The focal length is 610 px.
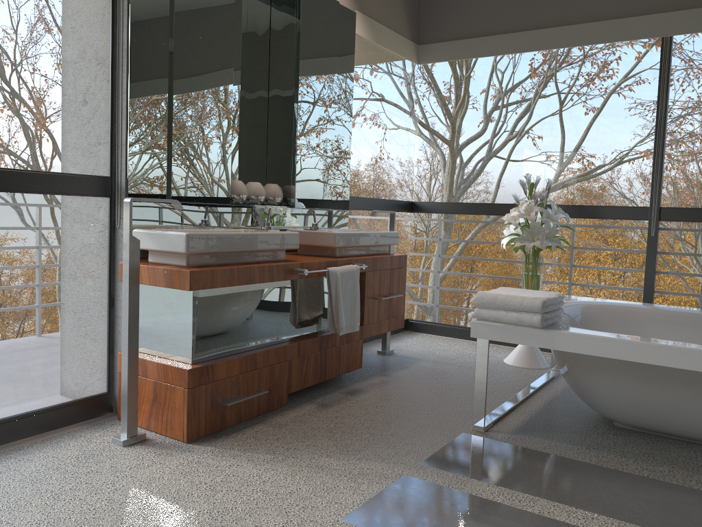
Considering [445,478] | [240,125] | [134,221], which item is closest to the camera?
[445,478]

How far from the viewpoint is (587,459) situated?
247cm

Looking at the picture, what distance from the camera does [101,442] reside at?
2.45 meters

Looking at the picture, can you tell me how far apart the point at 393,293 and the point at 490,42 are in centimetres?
213

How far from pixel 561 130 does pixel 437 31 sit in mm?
11661

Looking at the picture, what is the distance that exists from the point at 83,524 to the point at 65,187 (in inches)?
53.6

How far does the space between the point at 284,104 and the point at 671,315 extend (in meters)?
2.51

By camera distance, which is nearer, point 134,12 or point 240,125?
point 134,12

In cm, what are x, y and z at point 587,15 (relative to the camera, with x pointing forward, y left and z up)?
(420, -164, 167)

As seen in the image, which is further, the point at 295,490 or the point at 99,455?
the point at 99,455

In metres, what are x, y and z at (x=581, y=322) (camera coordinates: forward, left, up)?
(3.41, -1.29, -0.37)

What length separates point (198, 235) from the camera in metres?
2.53

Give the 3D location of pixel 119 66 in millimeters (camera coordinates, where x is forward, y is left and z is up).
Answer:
(2687, 1023, 844)

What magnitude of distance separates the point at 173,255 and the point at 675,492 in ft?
7.06

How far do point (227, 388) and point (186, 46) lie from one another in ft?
5.29

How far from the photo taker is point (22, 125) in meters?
20.9

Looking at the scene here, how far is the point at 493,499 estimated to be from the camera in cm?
208

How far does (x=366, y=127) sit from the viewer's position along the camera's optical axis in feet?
21.4

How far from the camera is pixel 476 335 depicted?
274cm

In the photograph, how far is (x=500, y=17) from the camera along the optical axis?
14.9 ft

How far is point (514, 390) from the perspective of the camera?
3441 millimetres

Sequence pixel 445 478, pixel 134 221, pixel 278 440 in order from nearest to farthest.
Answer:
pixel 445 478 < pixel 278 440 < pixel 134 221
